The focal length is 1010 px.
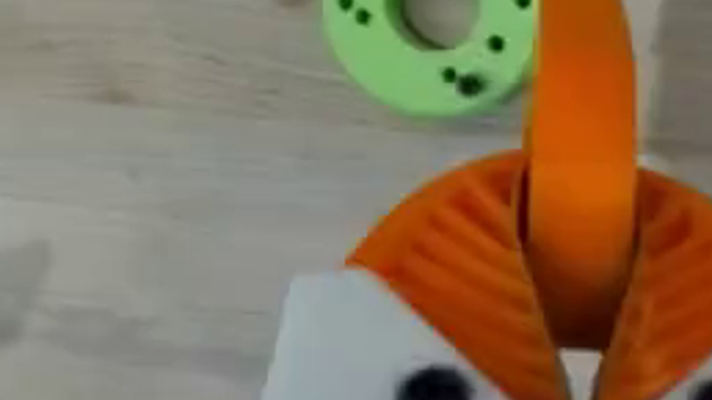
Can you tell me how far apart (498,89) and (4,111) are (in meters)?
0.224

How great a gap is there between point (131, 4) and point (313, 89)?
0.086m

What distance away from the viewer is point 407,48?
0.382 meters

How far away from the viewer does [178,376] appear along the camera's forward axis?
46.8 centimetres

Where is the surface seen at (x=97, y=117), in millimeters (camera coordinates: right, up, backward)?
(-107, 36, -457)

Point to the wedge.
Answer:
(586,139)

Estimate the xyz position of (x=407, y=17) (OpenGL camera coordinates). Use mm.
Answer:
(20, 72, -399)

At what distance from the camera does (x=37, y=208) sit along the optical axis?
0.475m

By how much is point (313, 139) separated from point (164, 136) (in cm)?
6.6

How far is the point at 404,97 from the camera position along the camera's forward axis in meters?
0.387

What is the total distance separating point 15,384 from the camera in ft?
1.633

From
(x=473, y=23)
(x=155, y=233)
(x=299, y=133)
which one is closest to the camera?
(x=473, y=23)

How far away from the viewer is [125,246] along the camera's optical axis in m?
0.464

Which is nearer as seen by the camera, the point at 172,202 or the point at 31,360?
the point at 172,202

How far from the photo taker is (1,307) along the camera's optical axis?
492 millimetres

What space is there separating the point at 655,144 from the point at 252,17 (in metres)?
0.171

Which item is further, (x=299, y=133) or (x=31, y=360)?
(x=31, y=360)

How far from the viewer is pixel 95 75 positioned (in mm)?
453
